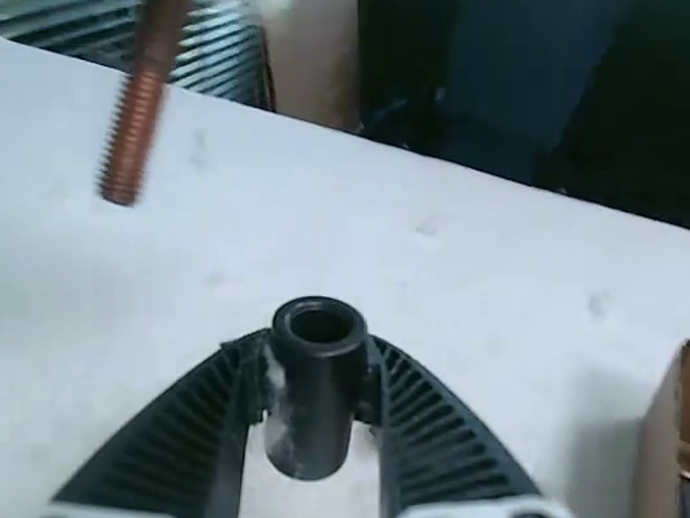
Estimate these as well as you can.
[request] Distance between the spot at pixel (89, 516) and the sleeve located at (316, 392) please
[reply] 2.0 inches.
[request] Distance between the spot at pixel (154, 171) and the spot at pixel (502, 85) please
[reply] 11.1 inches.
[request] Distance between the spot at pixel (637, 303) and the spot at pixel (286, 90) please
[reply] 40.2 inches.
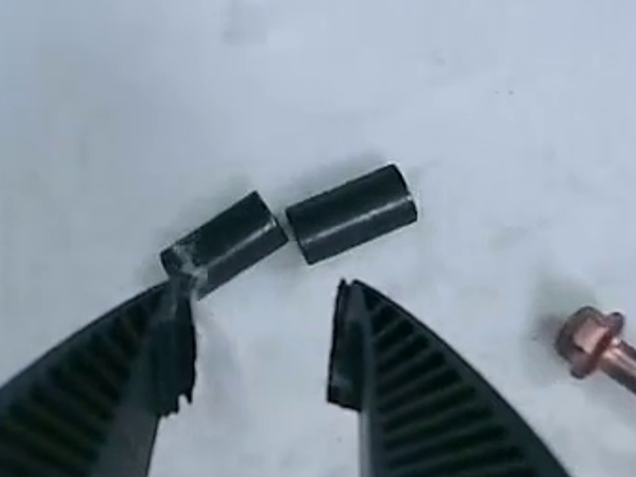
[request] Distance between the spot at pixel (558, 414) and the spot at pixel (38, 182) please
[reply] 6.4 inches.
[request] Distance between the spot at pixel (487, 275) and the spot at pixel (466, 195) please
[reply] 0.9 inches.
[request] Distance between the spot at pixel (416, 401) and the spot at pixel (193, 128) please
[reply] 6.5 inches.
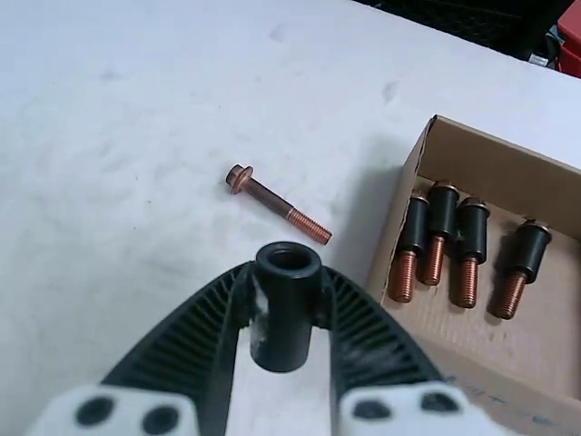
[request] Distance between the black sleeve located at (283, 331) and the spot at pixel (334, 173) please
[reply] 7.4 inches.
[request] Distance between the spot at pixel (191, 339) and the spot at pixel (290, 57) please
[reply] 12.5 inches.
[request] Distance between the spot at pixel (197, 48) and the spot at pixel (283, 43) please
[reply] 3.1 inches.
